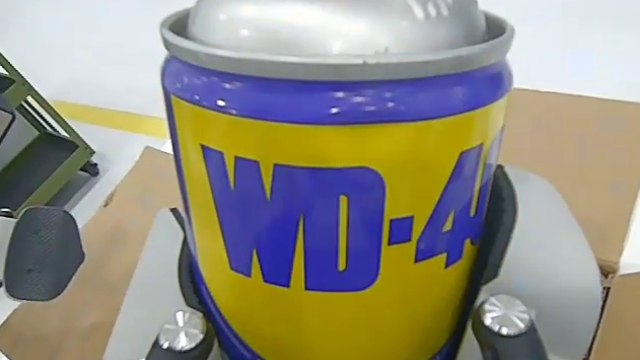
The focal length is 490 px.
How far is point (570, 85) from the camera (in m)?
1.455
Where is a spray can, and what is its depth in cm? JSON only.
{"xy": [338, 81], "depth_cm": 6.3}
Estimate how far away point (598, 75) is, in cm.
143.8
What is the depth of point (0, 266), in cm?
28.6
